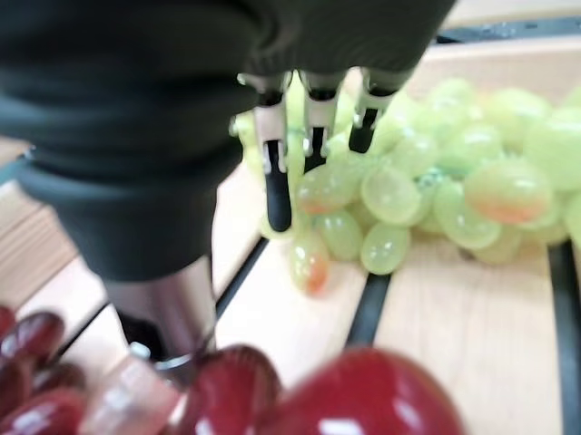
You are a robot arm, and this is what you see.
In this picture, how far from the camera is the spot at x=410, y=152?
Approximately 0.123 meters
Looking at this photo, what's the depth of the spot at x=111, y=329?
Approximately 0.162 meters
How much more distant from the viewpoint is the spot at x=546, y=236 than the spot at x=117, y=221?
Approximately 0.065 meters
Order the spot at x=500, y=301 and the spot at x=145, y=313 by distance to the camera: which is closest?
The spot at x=145, y=313
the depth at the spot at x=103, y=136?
Approximately 0.044 meters
